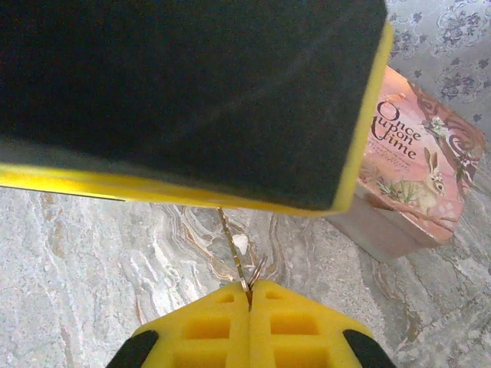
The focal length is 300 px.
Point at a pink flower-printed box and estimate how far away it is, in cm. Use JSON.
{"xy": [423, 151], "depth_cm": 30.9}
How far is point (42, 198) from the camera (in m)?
0.284
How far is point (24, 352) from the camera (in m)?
0.230
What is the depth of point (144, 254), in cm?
28.3
